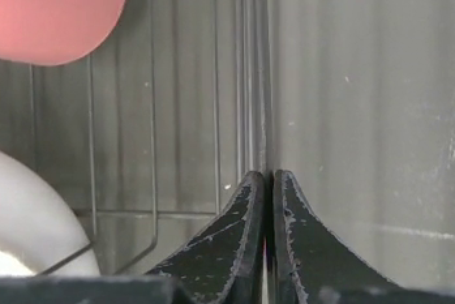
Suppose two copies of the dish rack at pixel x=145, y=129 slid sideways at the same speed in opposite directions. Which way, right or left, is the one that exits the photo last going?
Right.

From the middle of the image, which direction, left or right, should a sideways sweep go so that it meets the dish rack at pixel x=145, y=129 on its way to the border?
Left.

